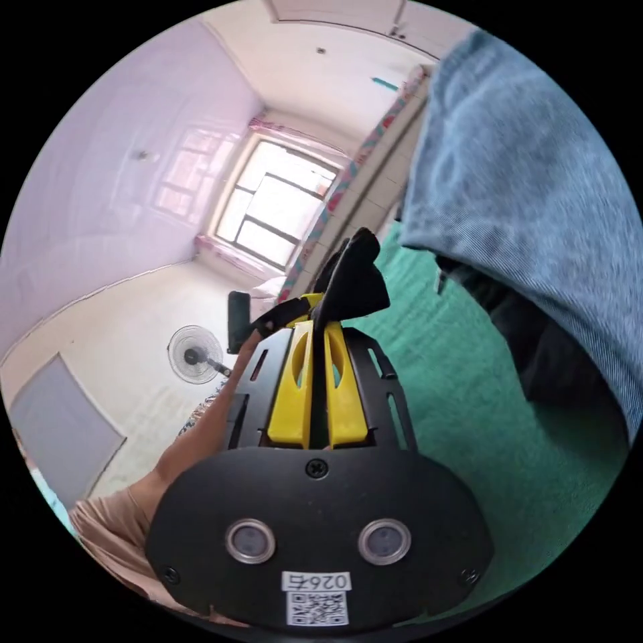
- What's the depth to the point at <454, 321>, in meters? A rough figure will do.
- Approximately 0.22 m
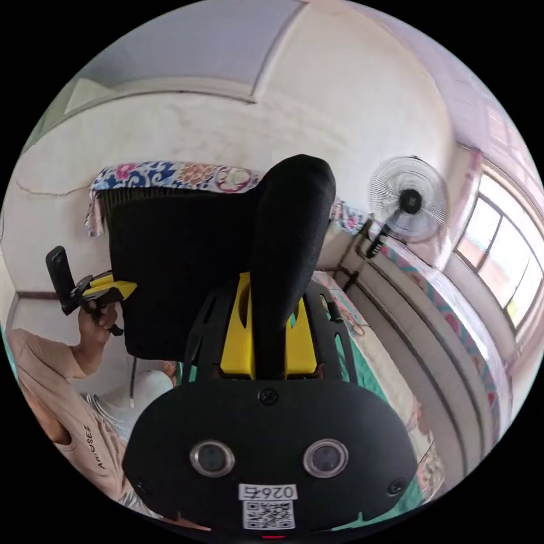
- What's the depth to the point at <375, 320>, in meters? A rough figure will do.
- Approximately 1.23 m
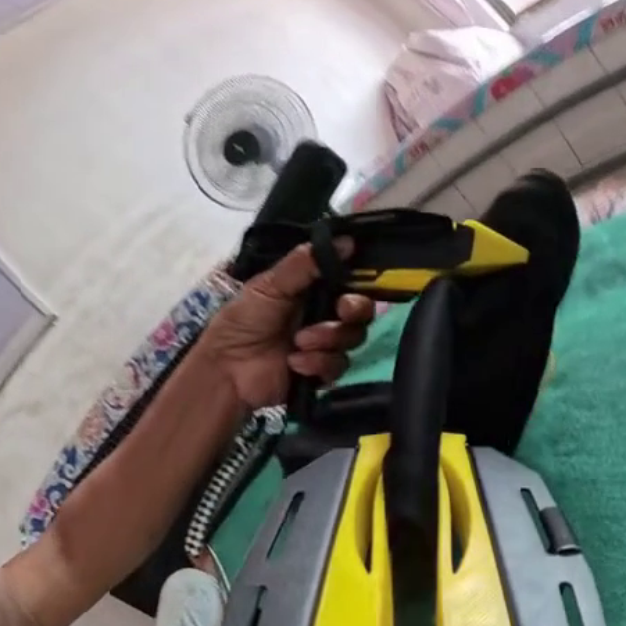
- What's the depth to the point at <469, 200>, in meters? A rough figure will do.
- Approximately 1.53 m
